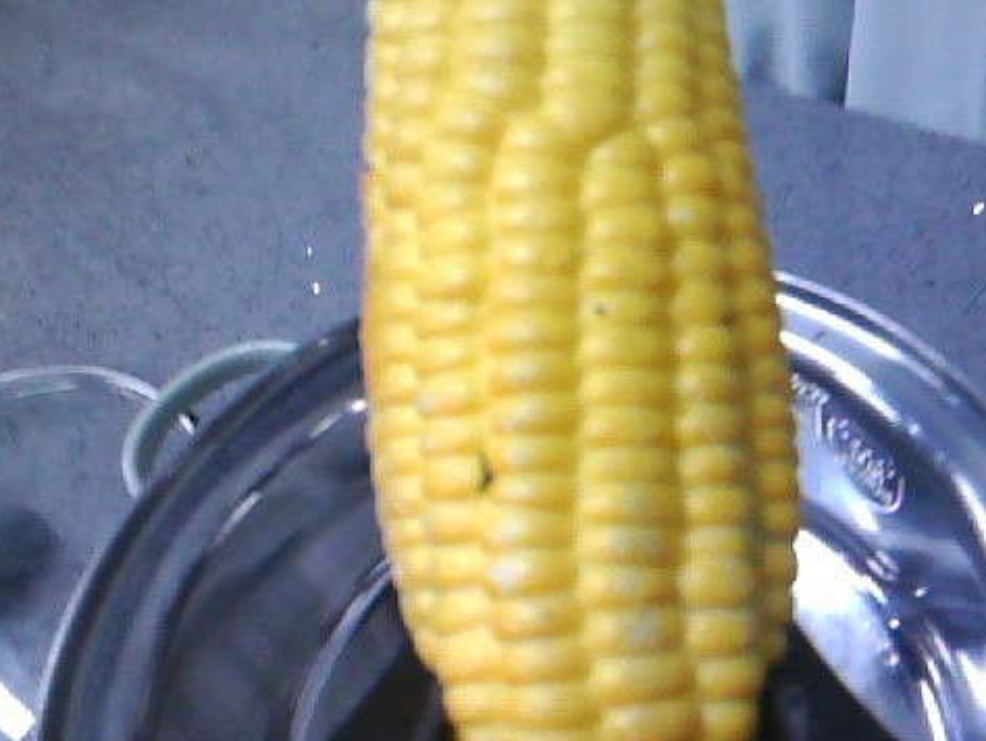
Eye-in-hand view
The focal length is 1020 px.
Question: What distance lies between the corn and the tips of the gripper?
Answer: 1.7 in.

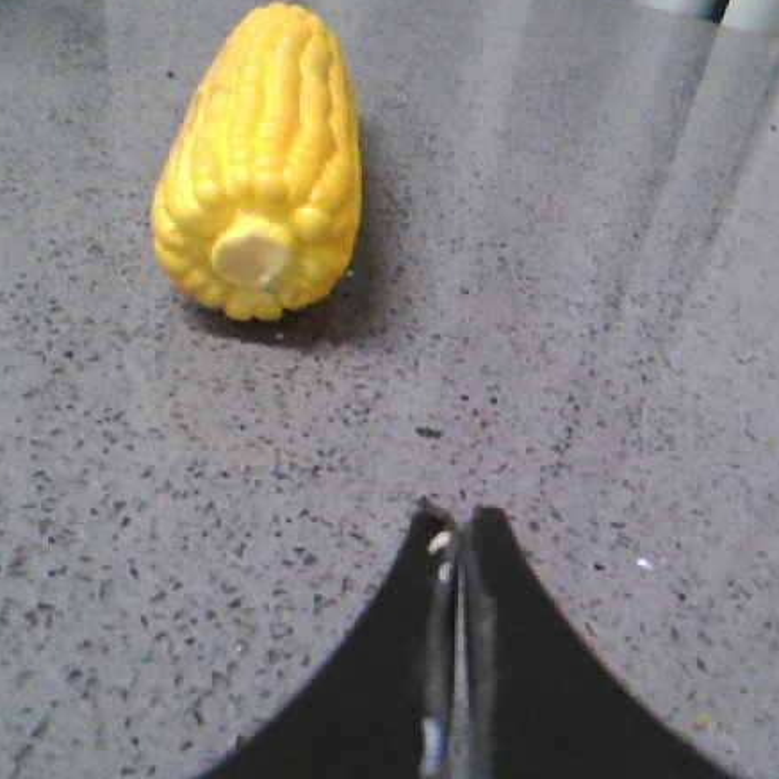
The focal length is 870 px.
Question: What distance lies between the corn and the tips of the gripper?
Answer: 4.5 in.

